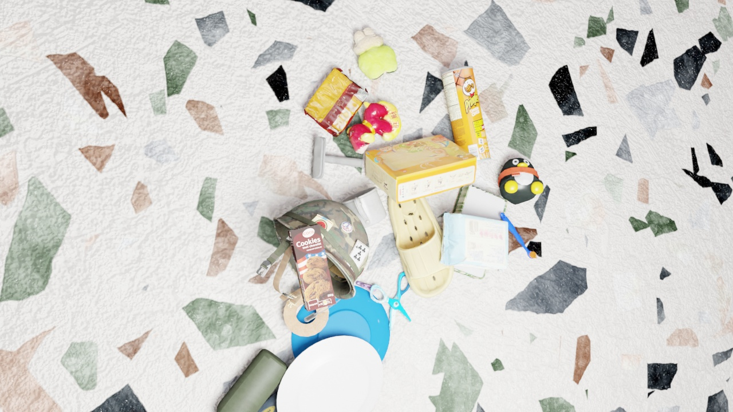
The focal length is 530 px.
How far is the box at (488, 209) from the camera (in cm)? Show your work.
Edges: (484, 190), (459, 273)
Real size parallel to the image plane ≈ 20.3 cm
Apparent size = √((484 - 459)² + (273 - 190)²) = 87 px
Distance from the camera = focal length · real size / apparent size = 530 · 20.3 / 87 = 123.7 cm
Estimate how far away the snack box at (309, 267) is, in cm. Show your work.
Edges: (304, 227), (321, 309)
Real size parallel to the image plane ≈ 14.6 cm
Apparent size = √((321 - 304)² + (309 - 227)²) = 84 px
Distance from the camera = focal length · real size / apparent size = 530 · 14.6 / 84 = 92.1 cm
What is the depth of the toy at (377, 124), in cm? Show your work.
Edges: (347, 136), (398, 113)
Real size parallel to the image plane ≈ 12.2 cm
Apparent size = √((398 - 347)² + (136 - 113)²) = 56 px
Distance from the camera = focal length · real size / apparent size = 530 · 12.2 / 56 = 115.5 cm
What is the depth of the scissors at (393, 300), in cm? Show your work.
Edges: (371, 286), (391, 330)
Real size parallel to the image plane ≈ 10.9 cm
Apparent size = √((391 - 371)² + (330 - 286)²) = 48 px
Distance from the camera = focal length · real size / apparent size = 530 · 10.9 / 48 = 120.4 cm
